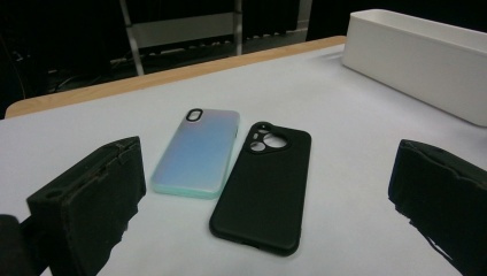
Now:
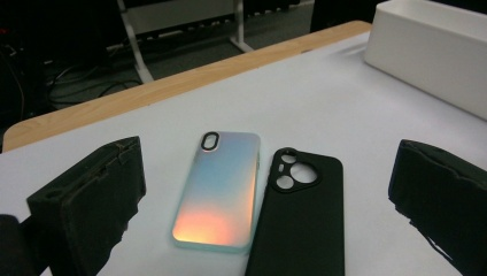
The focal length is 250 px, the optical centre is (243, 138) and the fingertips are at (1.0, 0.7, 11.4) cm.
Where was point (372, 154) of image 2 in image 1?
[340, 132]
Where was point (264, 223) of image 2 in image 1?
[234, 177]
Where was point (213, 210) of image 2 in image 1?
[191, 164]
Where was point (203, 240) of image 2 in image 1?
[180, 186]
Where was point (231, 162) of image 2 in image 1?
[211, 131]
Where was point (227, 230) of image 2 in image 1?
[202, 179]
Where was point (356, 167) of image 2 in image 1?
[324, 141]
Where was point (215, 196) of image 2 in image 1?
[194, 154]
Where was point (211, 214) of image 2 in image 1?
[189, 167]
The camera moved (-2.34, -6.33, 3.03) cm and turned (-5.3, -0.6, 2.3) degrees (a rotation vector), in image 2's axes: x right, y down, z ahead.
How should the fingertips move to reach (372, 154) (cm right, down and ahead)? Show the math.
Same point in image 1: (340, 132)
Lens distortion: small
Corrected for the turn = (340, 132) rotated by (5.3, 0.6, -2.3) degrees = (343, 105)
Disparity in y = 105 - 154 = -49 px
Pixels from centre = 105 - 138 = -33 px
Depth = (focal length * move down - pixels from centre * move ahead) / disparity = (250 * (-6.33) - (-33) * 3.03) / (-49) = (-1582.5 - (-99.99)) / (-49) = -1482.51 / (-49) = 30.3 cm
Right of the camera = (x - centre x) * depth / focal length = (372 - 243) * 30.3 / 250 = 15.6 cm
Down from the camera = (y - centre y) * depth / focal length = (154 - 138) * 30.3 / 250 = 1.9 cm
From the fingertips = (right, down, depth) - fingertips = (15.6, 1.9, 30.3) - (1.0, 0.7, 11.4) = (14.6, 1.2, 18.9) cm
If I closed now, would that point be between the fingertips? no
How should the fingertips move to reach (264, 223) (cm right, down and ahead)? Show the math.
Same point in image 1: (234, 177)
Lens distortion: small
Corrected for the turn = (234, 177) rotated by (5.3, 0.6, -2.3) degrees = (238, 154)
Disparity in y = 154 - 223 = -69 px
Pixels from centre = 154 - 138 = 16 px
Depth = (focal length * move down - pixels from centre * move ahead) / disparity = (250 * (-6.33) - 16 * 3.03) / (-69) = (-1582.5 - 48.48) / (-69) = -1630.98 / (-69) = 23.6 cm
Right of the camera = (x - centre x) * depth / focal length = (264 - 243) * 23.6 / 250 = 2.0 cm
Down from the camera = (y - centre y) * depth / focal length = (223 - 138) * 23.6 / 250 = 8.0 cm
From the fingertips = (right, down, depth) - fingertips = (2.0, 8.0, 23.6) - (1.0, 0.7, 11.4) = (1.0, 7.3, 12.2) cm
If I closed now, would that point be between the fingertips? no
